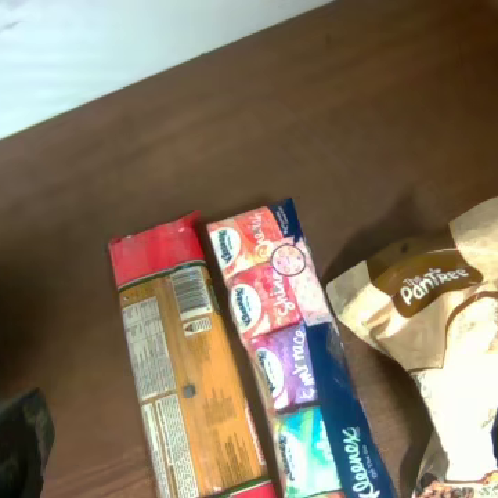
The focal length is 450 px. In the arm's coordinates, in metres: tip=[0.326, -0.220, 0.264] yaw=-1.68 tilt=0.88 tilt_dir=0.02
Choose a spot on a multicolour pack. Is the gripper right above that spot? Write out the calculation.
Multicolour pack: pixel (325, 448)
Going straight down, the gripper lands at: (324, 442)
Gap right in the image ≈ 0.001 m
Gap up in the image ≈ -0.004 m
Image right, in the arm's axes = (cos(yaw), sin(yaw)) = (cos(-1.68), sin(-1.68)) = (-0.109, -0.994)
Image up, in the arm's axes = (-sin(yaw), cos(yaw)) = (0.994, -0.109)
Move = gap right * image right + gap up * image up = 0.001 * (-0.109, -0.994) + (-0.004) * (0.994, -0.109) = (-0.004, -0.001) m
Target = tip + move = (0.326, -0.220) + (-0.004, -0.001) = (0.322, -0.221) m
Distance to move = sqrt((-0.004)^2 + (-0.001)^2) = 0.004 m
Lined up (within 0.02 m)? 0.004 < 0.02, so yes
